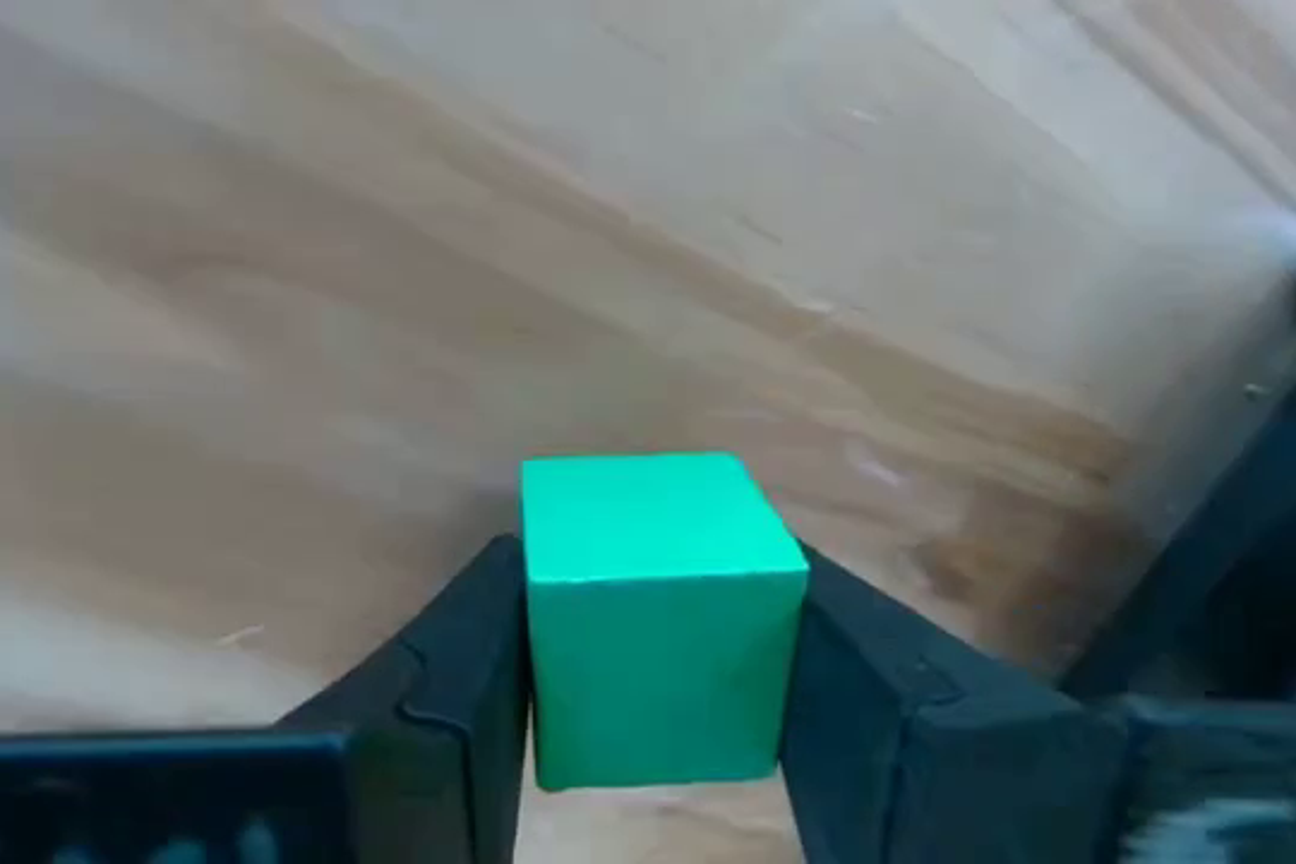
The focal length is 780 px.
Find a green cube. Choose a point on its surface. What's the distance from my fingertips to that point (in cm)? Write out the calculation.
Where the fingertips would meet: at (640, 567), depth ≈ 10.9 cm
Green cube: at (666, 565), depth ≈ 8.4 cm
Ahead = object depth − fingertip depth = 8.4 − 10.9 = -2.5 cm
Right of the fingertips ≈ 0.0 cm
Down from the fingertips ≈ -0.4 cm
Straight-line distance = √(ahead² + right² + down²) = √((-2.5)² + 0.0² + (-0.4)²) = 2.5 cm
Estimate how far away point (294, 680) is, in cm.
12.4
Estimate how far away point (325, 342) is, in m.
0.105
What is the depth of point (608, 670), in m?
0.085
